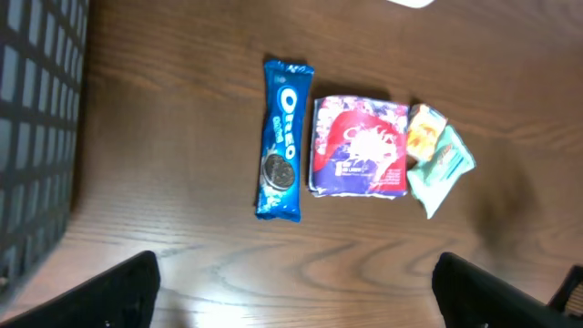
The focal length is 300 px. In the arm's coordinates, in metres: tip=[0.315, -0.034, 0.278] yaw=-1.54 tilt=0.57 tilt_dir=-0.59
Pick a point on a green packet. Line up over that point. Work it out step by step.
Green packet: at (434, 176)
Going straight down, the gripper lands at: (211, 190)
Gap right in the image ≈ 0.311 m
Gap up in the image ≈ 0.016 m
Image right, in the arm's axes = (cos(yaw), sin(yaw)) = (cos(-1.54), sin(-1.54)) = (0.031, -1.000)
Image up, in the arm's axes = (-sin(yaw), cos(yaw)) = (1.000, 0.031)
Move = gap right * image right + gap up * image up = 0.311 * (0.031, -1.000) + 0.016 * (1.000, 0.031) = (0.026, -0.311) m
Target = tip + move = (0.315, -0.034) + (0.026, -0.311) = (0.341, -0.345) m
Length of the move = sqrt(0.026^2 + (-0.311)^2) = 0.312 m
Lined up already (within 0.02 m)? 0.312 >= 0.02, so no
